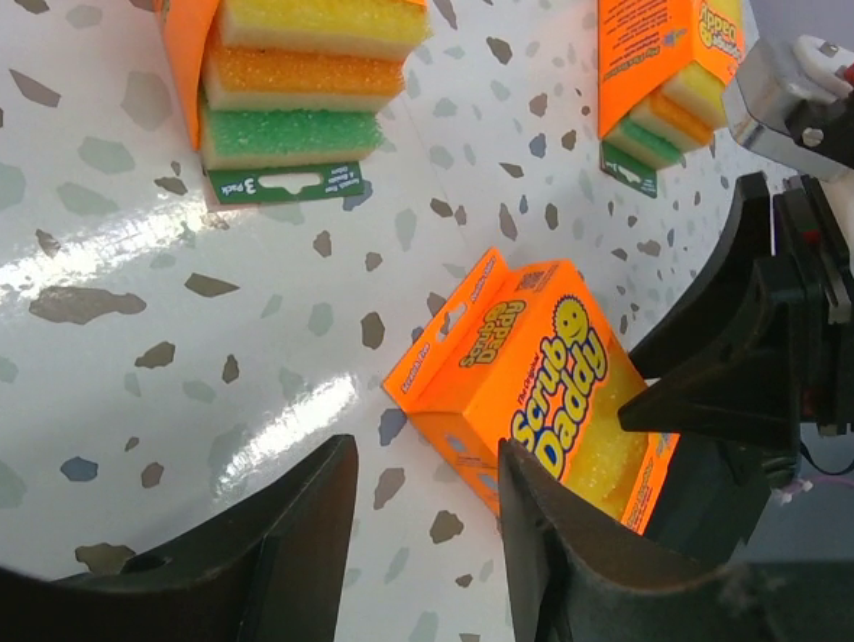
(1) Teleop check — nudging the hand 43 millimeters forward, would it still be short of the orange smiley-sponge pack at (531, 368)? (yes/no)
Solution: yes
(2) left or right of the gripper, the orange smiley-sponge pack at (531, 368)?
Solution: right
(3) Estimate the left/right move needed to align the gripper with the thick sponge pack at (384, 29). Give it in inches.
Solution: Roughly 0.6 inches left.
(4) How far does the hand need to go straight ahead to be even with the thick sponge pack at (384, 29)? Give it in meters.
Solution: 0.121 meters.
